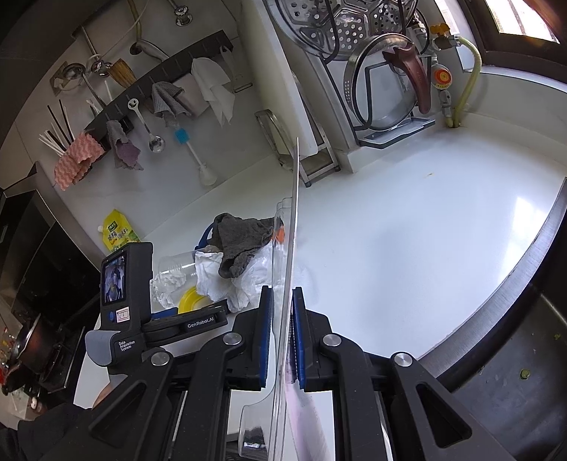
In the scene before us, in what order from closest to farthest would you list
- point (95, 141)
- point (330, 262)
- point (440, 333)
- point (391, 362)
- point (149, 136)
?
point (391, 362)
point (440, 333)
point (330, 262)
point (95, 141)
point (149, 136)

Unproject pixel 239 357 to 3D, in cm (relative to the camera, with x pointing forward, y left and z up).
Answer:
(7.3, 1.6, -4.5)

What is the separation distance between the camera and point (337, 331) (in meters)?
0.193

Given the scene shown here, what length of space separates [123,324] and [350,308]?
0.694 feet

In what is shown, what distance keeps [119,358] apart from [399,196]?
0.376m

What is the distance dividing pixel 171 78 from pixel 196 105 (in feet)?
0.337

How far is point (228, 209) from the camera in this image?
56.2 cm

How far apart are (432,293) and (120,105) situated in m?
0.712

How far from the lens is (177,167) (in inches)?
22.81

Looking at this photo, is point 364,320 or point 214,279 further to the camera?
point 214,279

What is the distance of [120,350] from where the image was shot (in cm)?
12.7

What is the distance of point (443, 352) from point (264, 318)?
15.1cm

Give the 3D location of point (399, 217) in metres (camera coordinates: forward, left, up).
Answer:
(0.271, -0.150, 0.019)

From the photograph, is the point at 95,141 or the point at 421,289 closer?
the point at 421,289

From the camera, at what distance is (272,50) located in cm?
27.4

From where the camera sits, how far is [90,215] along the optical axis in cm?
55.4

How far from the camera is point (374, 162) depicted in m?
0.410

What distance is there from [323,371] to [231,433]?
169mm

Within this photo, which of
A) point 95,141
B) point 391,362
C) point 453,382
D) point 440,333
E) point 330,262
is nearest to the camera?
point 391,362

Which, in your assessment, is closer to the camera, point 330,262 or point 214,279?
point 330,262

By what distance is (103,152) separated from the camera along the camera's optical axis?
0.439 m

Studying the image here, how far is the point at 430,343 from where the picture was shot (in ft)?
0.462

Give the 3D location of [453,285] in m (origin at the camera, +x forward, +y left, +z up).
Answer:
(0.167, -0.158, -0.048)
